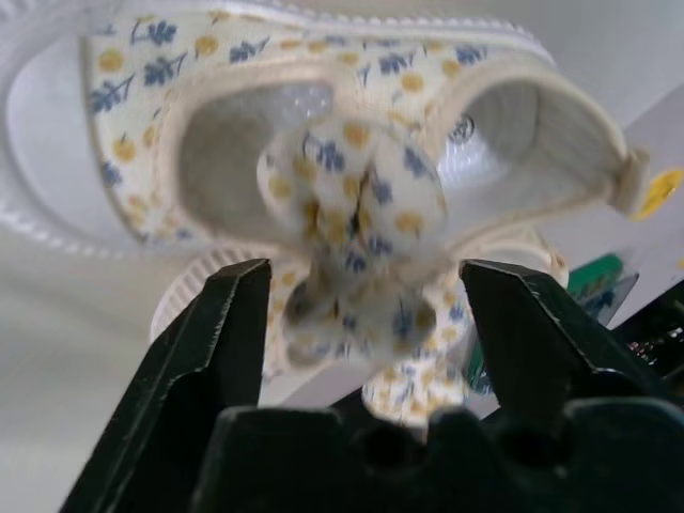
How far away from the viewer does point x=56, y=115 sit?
Around 11 centimeters.
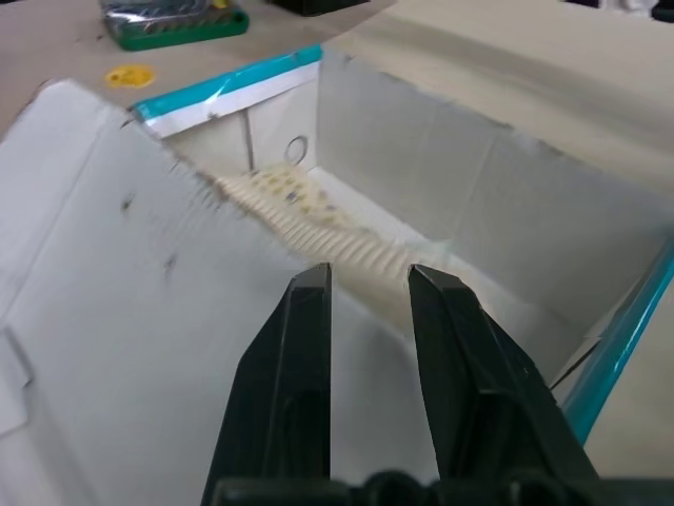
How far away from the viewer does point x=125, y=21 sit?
Around 42 centimeters.
